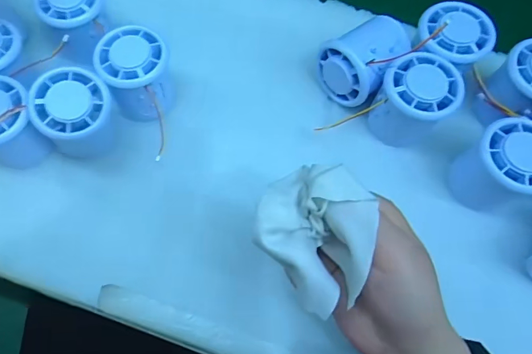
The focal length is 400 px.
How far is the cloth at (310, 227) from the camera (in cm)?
20.3
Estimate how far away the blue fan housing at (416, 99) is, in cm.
31.8
